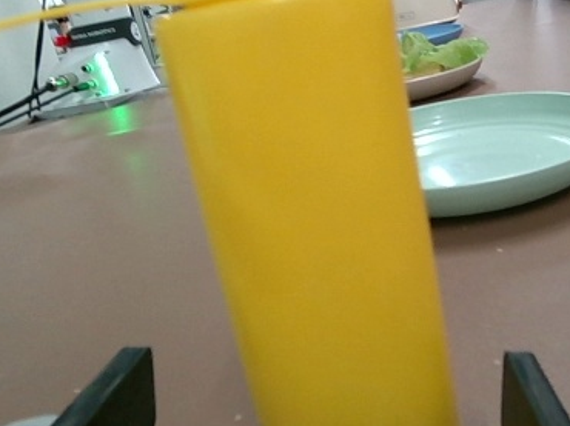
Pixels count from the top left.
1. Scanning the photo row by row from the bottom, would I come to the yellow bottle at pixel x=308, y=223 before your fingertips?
No
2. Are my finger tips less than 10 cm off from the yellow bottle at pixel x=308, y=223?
Yes
